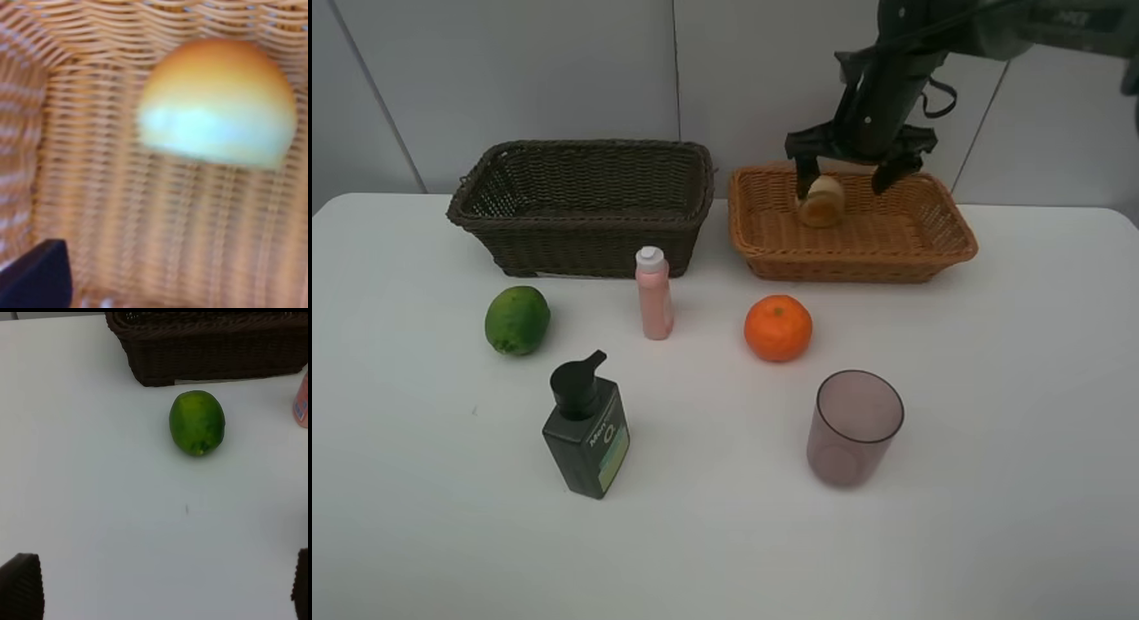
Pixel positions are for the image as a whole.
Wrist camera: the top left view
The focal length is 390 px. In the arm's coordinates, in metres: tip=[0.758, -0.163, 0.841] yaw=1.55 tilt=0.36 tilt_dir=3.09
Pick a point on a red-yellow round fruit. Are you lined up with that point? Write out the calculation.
Red-yellow round fruit: pixel (218, 103)
Spot straight below the gripper: (209, 205)
Gap right in the picture ≈ 0.002 m
Gap up in the picture ≈ 0.050 m
Picture right, in the arm's axes = (cos(yaw), sin(yaw)) = (cos(1.55), sin(1.55)) = (0.021, 1.000)
Picture up, in the arm's axes = (-sin(yaw), cos(yaw)) = (-1.000, 0.021)
Move = gap right × picture right + gap up × picture up = 0.002 × (0.021, 1.000) + 0.050 × (-1.000, 0.021) = (-0.050, 0.003) m
Target = tip + move = (0.758, -0.163) + (-0.050, 0.003) = (0.708, -0.160) m
Distance to move = √((-0.050)² + 0.003²) = 0.050 m
Lined up (within 0.02 m)? 0.050 ≥ 0.02, so no
